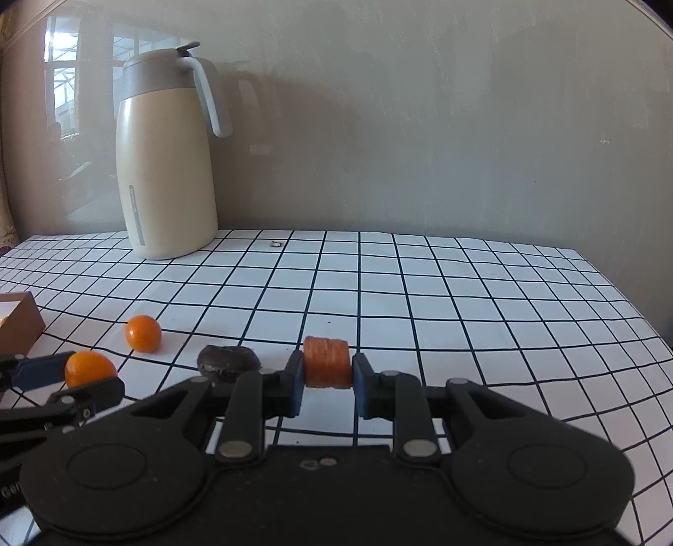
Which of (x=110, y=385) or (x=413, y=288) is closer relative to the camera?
(x=110, y=385)

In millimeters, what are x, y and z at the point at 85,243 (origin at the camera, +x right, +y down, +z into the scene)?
(-430, -74, 427)

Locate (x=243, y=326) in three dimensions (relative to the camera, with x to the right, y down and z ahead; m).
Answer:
(-0.074, 0.035, 0.263)

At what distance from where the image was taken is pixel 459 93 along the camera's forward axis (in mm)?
344

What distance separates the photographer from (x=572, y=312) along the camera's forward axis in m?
0.272

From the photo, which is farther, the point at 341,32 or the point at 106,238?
the point at 106,238

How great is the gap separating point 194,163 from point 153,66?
5.52 inches

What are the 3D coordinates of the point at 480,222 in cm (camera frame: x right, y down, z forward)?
(23.0, -9.6, 43.4)

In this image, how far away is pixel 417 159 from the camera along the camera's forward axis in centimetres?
40.0

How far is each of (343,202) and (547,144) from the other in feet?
1.103

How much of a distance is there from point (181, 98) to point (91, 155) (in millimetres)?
297

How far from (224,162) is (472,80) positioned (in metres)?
0.378

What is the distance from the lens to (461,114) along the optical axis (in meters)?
0.359

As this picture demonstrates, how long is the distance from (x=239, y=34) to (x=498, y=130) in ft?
1.290

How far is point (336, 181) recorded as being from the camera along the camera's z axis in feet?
1.401

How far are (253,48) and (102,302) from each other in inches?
15.04

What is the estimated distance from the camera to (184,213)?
352 millimetres

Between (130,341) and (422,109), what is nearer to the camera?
(130,341)

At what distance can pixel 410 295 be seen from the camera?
305 mm

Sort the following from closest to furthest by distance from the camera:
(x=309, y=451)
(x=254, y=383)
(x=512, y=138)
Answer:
(x=309, y=451) < (x=254, y=383) < (x=512, y=138)

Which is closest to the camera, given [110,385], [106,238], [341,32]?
[110,385]

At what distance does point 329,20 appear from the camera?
310mm

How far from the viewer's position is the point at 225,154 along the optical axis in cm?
41.6
